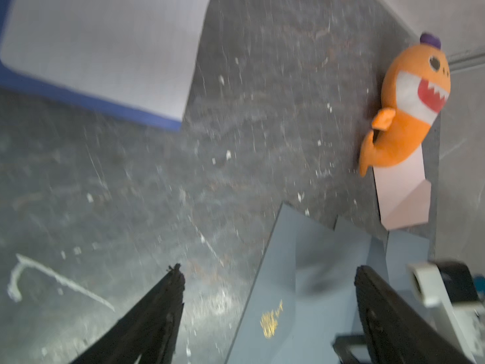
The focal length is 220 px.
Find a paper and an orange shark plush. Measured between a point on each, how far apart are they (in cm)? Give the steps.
Paper: pixel (103, 29), depth ~ 16.1 cm
Orange shark plush: pixel (417, 84), depth ~ 33.5 cm
Difference in the image plane ~ 34.5 cm
Depth difference = 33.5 - 16.1 = 17.4 cm
Distance = sqrt(difference in the image plane**2 + depth difference**2) = sqrt(34.5**2 + 17.4**2) = 38.6 cm
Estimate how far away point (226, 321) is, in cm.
22.1
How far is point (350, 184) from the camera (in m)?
0.348
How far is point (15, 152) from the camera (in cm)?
13.7
